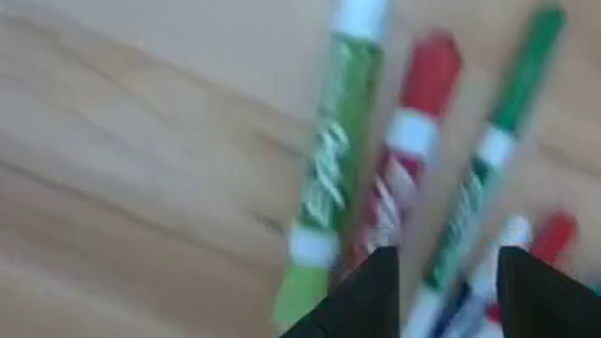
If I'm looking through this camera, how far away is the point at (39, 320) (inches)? 8.3
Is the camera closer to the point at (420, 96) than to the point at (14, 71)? Yes.
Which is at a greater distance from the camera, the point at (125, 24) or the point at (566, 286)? point at (125, 24)
